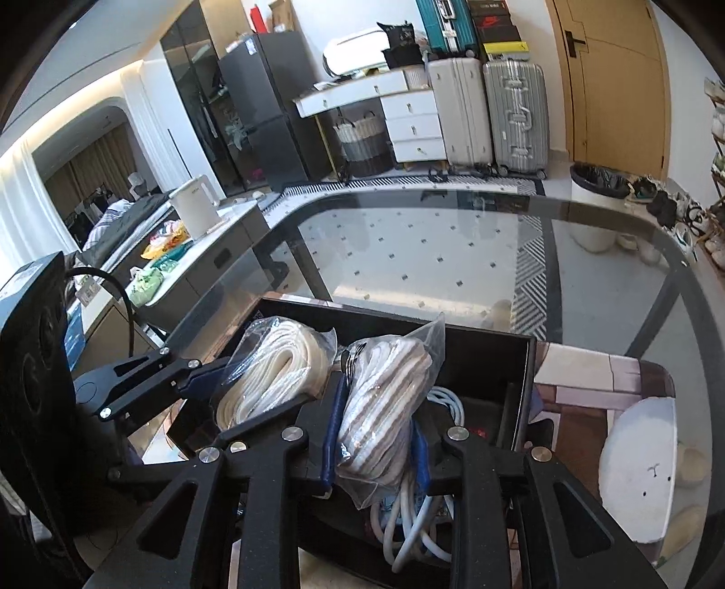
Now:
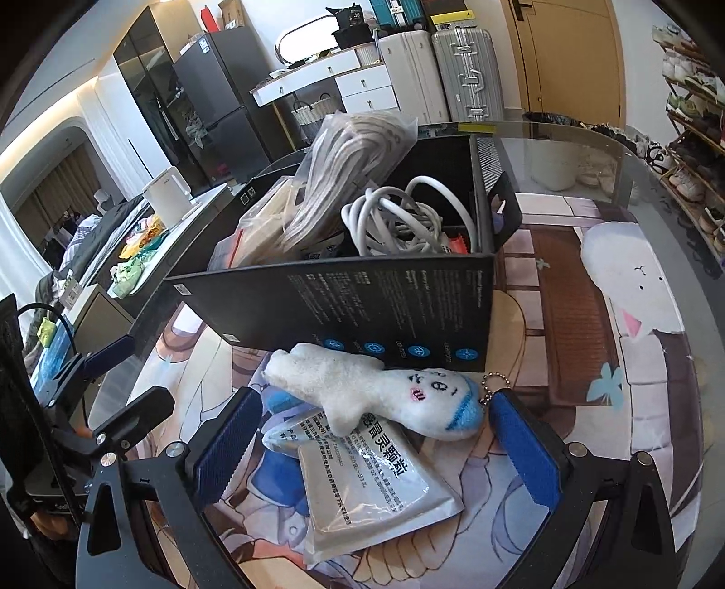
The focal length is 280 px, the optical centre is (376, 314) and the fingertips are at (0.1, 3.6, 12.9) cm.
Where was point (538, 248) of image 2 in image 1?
[561, 441]
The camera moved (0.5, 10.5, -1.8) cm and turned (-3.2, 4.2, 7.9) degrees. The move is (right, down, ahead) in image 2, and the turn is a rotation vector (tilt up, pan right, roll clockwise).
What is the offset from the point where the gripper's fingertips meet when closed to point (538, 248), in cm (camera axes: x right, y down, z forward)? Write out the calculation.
Match in image 1: (561, 441)
Lens distortion: too large to triangulate
Depth by eye ~ 16.6 cm
Right of the camera ~ 11.3 cm
Down from the camera ~ -4.6 cm
Offset = (right, down, depth) - fingertips = (11.3, -4.6, 16.6) - (0.1, 3.6, 12.9) = (11.2, -8.2, 3.7) cm
Between the fingers? no
